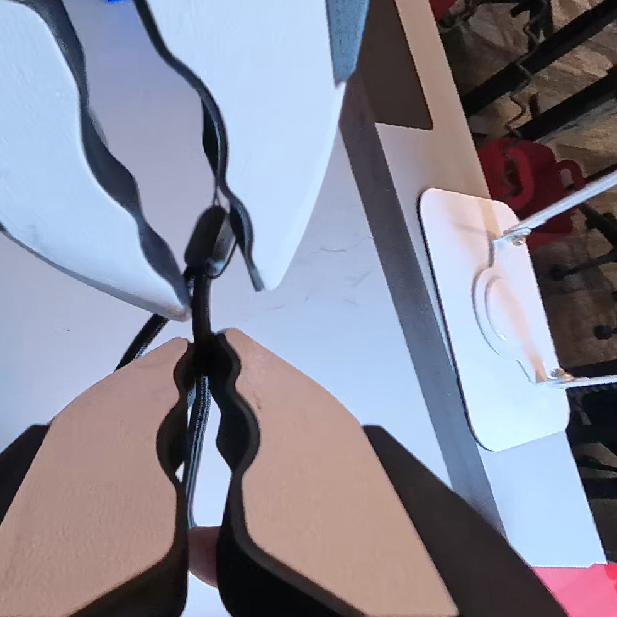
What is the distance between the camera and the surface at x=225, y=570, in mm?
74 mm
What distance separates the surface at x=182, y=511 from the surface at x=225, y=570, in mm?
12 mm
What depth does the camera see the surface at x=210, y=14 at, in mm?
83 mm
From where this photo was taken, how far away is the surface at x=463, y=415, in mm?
424 mm
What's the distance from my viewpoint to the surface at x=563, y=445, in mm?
516 mm
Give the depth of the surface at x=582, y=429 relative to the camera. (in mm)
1921 mm
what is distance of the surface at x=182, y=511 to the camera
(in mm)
72 mm
